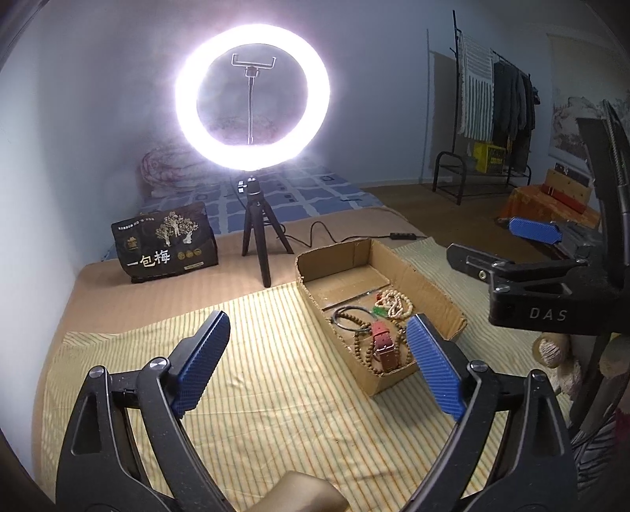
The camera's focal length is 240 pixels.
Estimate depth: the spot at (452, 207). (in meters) 1.652 m.
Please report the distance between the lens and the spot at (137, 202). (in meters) 0.931 m.
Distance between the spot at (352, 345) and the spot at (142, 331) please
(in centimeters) 36.0 cm.
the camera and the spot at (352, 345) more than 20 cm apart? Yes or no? Yes.
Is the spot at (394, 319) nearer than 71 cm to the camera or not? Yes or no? Yes.
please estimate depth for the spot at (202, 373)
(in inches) 3.0 in.
